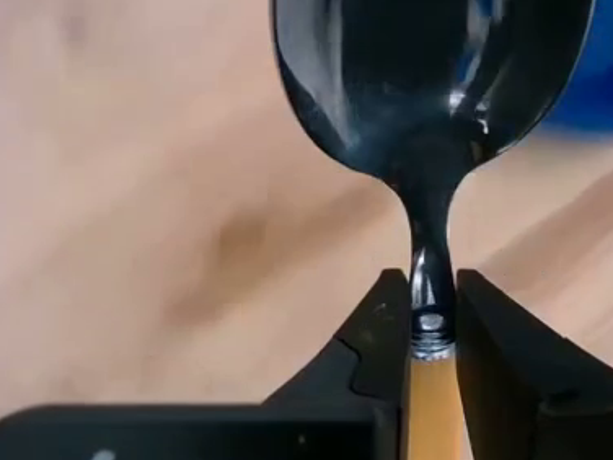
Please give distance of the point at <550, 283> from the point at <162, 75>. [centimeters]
15.0
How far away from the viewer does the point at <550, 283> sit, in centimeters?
18.9
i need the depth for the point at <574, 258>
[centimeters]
19.1
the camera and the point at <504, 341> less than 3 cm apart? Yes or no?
no
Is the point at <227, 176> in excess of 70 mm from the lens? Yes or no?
yes
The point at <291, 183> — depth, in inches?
6.4
